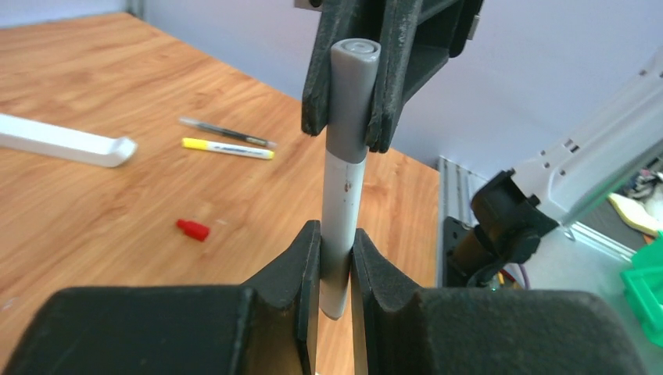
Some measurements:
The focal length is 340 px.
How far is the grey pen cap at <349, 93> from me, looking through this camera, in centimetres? That's 8.3 centimetres.
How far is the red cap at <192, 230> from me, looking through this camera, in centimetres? That's 34.9 centimetres.
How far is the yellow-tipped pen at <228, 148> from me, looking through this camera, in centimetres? That's 46.8 centimetres.
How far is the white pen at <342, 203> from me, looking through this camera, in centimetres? That's 10.5 centimetres.
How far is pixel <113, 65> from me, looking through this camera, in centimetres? That's 52.3 centimetres.
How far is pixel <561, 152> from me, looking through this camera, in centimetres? That's 35.7 centimetres.
